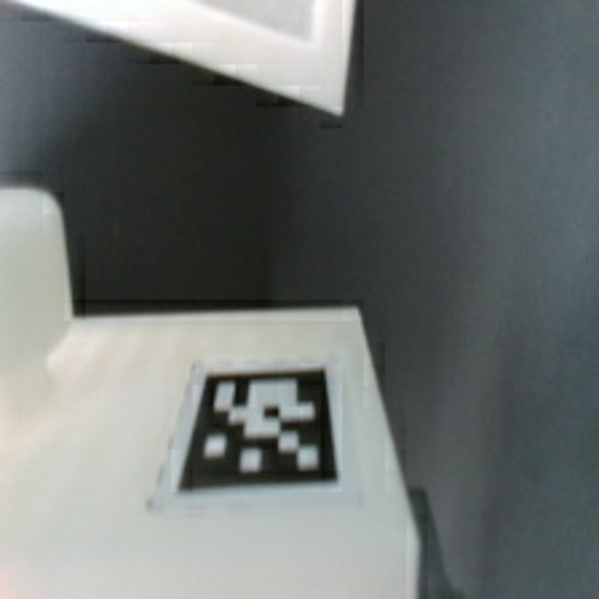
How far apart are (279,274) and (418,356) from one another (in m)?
0.04

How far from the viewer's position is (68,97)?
104 mm

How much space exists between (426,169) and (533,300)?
0.120 feet

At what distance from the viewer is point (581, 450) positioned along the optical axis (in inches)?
4.81

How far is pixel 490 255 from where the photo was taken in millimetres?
112

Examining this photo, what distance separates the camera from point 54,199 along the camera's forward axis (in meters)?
0.11

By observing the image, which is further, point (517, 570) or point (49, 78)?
point (517, 570)

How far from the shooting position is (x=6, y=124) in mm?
105

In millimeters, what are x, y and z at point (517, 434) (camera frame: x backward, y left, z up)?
(-121, -61, -22)

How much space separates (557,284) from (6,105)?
0.472 ft

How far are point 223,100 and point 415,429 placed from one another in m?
0.07

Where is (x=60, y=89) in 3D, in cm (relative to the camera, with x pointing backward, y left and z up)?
(-10.4, 6.0, 2.8)

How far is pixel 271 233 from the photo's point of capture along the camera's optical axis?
11.1 centimetres

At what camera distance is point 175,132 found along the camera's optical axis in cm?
10.6

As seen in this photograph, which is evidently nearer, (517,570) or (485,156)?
(485,156)

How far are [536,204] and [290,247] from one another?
2.54 inches

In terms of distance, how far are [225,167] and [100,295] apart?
0.04 m

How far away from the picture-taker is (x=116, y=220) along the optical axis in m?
0.11

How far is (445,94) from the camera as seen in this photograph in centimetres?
10.5

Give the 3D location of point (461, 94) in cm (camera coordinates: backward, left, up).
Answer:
(-10.6, -3.9, 2.8)

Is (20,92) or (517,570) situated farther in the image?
(517,570)
